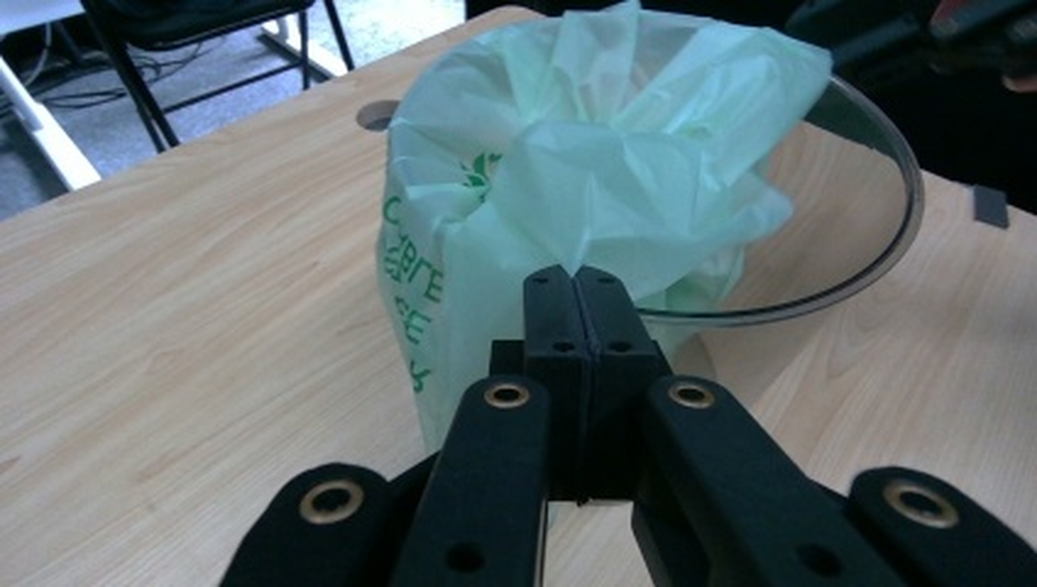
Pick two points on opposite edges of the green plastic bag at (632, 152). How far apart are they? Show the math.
Real size ≈ 16.7 cm
Endpoints: (380, 280), (825, 56)
Size in the image = √((825 − 380)² + (280 − 56)²) = 498 px
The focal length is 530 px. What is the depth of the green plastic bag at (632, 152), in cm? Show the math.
Depth = focal length × real size / size in the image = 530 × 16.7 / 498 = 17.8 cm
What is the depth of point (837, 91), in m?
0.201
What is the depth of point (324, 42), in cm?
175.4
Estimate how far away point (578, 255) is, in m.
0.133
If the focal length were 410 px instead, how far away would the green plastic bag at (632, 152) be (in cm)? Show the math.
Depth = focal length × real size / size in the image = 410 × 16.7 / 498 = 13.7 cm
